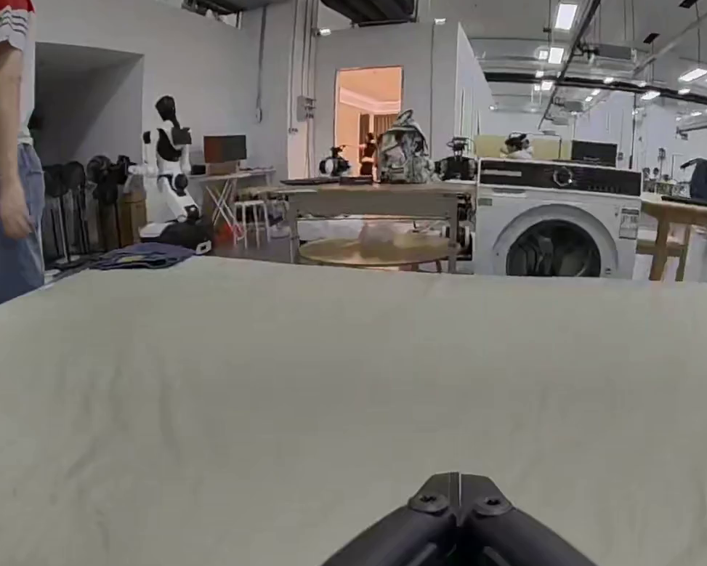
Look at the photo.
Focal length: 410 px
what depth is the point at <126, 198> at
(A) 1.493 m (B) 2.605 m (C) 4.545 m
C

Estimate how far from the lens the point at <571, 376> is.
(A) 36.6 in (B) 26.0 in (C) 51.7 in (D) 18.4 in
D

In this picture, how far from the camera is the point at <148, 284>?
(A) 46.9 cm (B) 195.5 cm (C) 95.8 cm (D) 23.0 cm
C

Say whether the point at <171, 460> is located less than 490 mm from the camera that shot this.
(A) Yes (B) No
A

